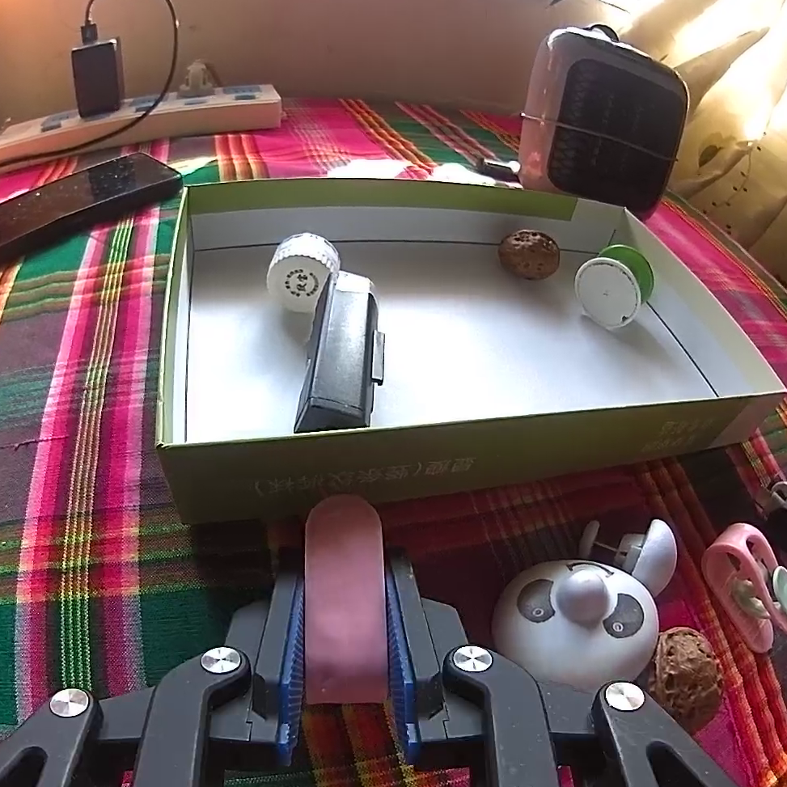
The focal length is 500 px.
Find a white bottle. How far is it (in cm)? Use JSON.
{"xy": [302, 273], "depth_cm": 17.7}
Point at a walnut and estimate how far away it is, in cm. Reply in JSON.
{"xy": [528, 253], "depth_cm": 21.1}
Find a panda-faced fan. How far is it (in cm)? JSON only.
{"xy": [581, 619], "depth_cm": 10.4}
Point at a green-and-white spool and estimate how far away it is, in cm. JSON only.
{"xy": [613, 286], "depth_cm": 19.7}
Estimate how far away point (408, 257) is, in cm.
22.6
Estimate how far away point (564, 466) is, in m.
0.15
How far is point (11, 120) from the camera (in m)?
0.39
